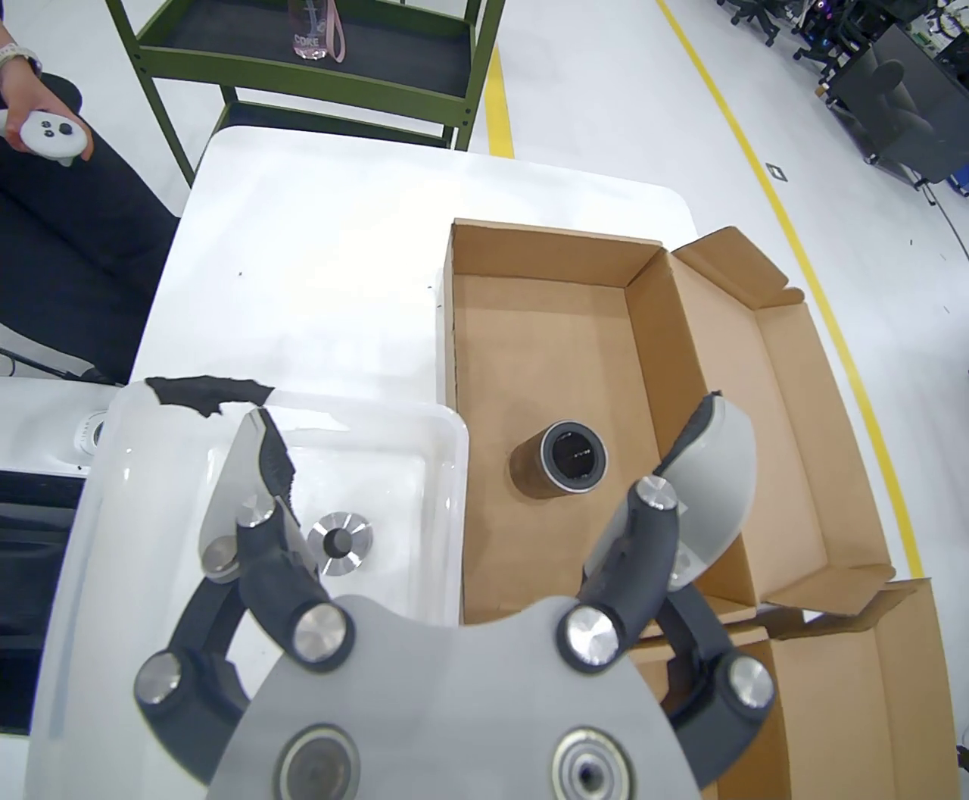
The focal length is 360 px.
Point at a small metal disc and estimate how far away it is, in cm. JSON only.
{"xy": [341, 540], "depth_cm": 22.5}
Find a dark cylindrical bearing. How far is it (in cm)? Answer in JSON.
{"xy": [566, 459], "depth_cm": 26.6}
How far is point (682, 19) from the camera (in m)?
2.208
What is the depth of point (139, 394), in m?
0.192
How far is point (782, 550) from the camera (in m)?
0.281
